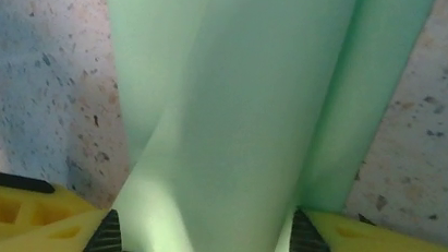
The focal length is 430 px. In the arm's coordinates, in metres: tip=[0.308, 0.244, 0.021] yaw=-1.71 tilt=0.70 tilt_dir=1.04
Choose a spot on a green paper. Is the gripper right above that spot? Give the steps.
Green paper: at (228, 49)
Where the gripper would land: (216, 223)
Error right in the picture ≈ 0.003 m
Error up in the picture ≈ 0.040 m
Picture right, in the arm's axes = (cos(yaw), sin(yaw)) = (cos(-1.71), sin(-1.71)) = (-0.139, -0.990)
Picture up, in the arm's axes = (-sin(yaw), cos(yaw)) = (0.990, -0.139)
Move = error right · picture right + error up · picture up = 0.003 · (-0.139, -0.990) + 0.040 · (0.990, -0.139) = (0.039, -0.009) m
New position = tip + move = (0.308, 0.244) + (0.039, -0.009) = (0.347, 0.235) m
Length of the move = √(0.039² + (-0.009)²) = 0.040 m
Lined up (within 0.02 m)? 0.040 ≥ 0.02, so no
